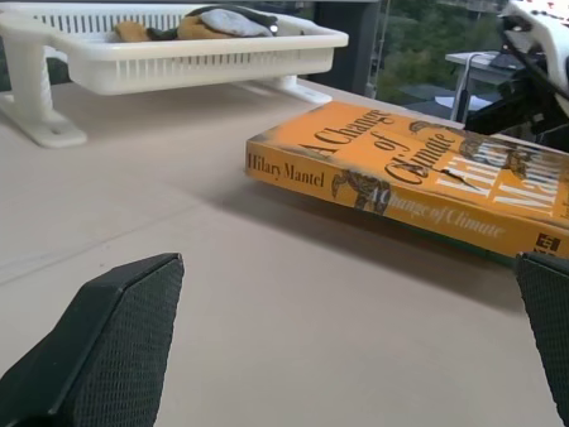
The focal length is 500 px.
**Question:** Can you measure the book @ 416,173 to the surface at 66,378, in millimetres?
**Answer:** 326 mm

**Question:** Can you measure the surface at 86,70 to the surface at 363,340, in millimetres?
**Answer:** 365 mm

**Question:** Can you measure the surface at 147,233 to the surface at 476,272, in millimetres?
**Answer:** 241 mm

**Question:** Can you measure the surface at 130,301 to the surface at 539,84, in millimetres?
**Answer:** 426 mm

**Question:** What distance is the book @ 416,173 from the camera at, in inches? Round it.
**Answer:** 14 in

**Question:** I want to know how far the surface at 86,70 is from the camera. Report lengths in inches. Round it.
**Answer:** 19 in

